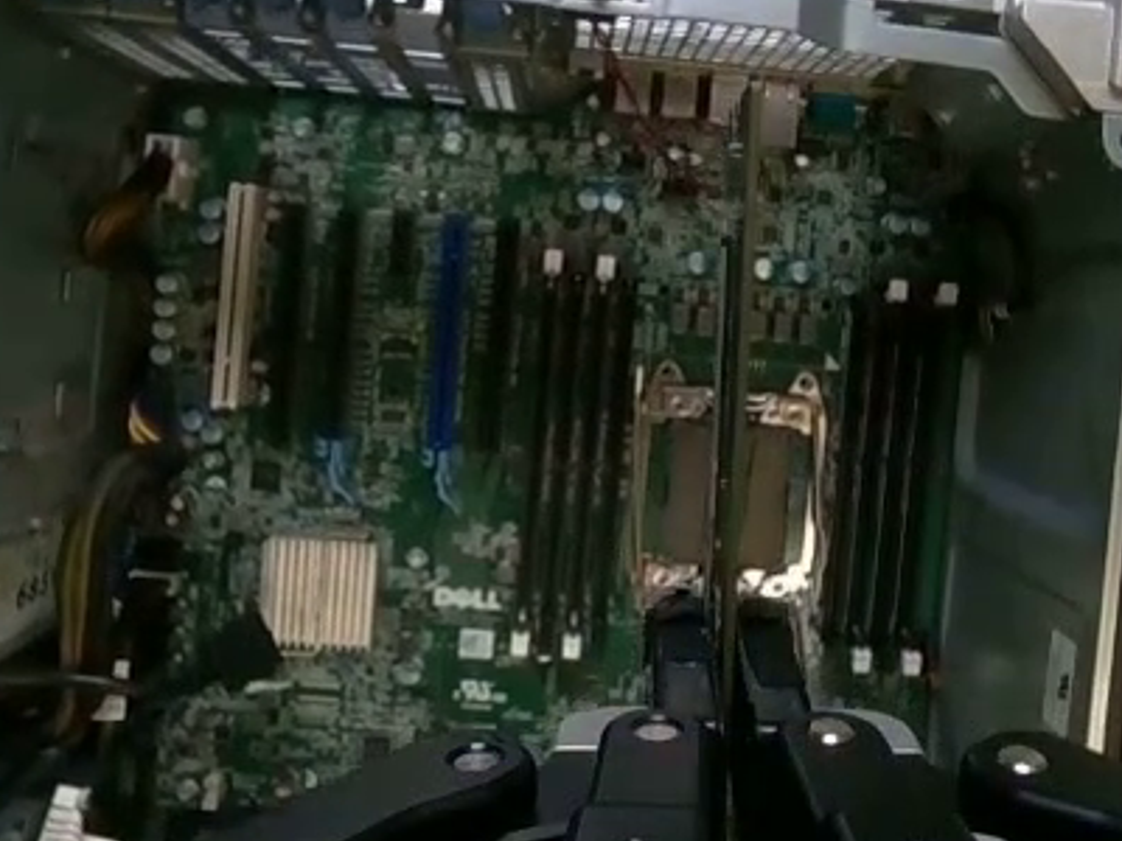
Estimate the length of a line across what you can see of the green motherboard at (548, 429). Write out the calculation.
Actual size ≈ 25.0 cm
Edges: (546, 739), (552, 113)
Size in the image = √((552 − 546)² + (739 − 113)²) = 626 px
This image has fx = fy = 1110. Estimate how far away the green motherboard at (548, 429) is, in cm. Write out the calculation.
Depth = focal length × actual size / size in the image = 1110 × 25.0 / 626 = 44.3 cm
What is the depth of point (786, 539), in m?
0.445
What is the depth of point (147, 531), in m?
0.425
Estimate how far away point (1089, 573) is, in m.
0.317
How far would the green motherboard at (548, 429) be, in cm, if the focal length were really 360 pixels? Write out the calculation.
Depth = focal length × actual size / size in the image = 360 × 25.0 / 626 = 14.4 cm
